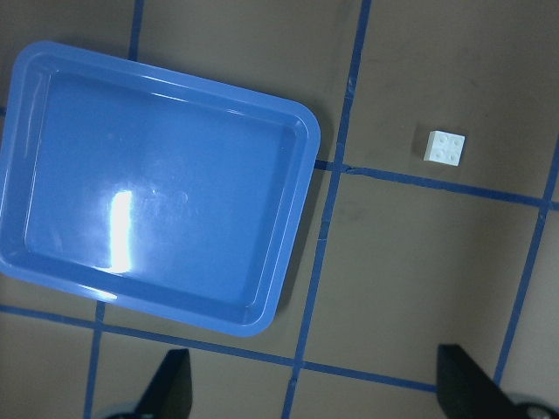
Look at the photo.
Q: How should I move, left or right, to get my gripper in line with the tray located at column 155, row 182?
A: Left.
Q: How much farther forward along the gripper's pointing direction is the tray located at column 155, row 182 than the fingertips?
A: About 31.6 cm.
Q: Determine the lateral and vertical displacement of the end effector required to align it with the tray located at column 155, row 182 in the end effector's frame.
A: 15.8 cm to the left, then 5.4 cm up.
